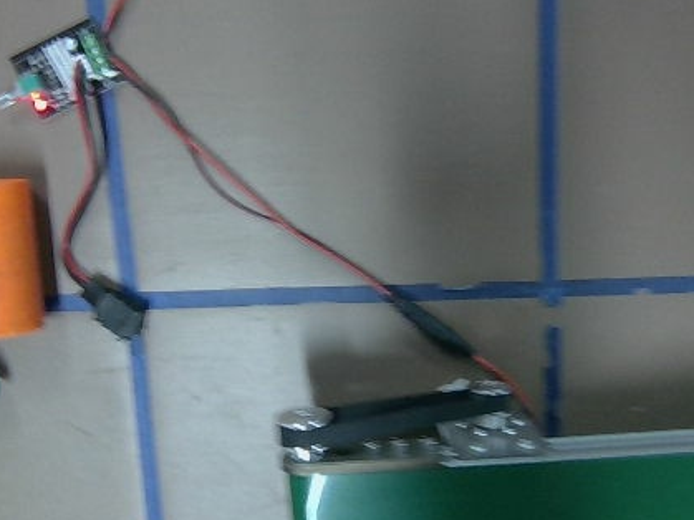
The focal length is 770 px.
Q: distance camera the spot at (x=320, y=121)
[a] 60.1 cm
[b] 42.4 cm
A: [b]
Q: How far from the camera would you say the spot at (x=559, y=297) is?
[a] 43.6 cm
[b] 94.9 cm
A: [a]
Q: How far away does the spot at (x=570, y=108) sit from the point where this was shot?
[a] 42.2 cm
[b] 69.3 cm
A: [a]
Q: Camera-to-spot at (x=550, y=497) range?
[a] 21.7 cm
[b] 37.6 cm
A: [b]
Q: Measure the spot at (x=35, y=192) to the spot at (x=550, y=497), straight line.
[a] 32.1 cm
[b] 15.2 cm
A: [a]
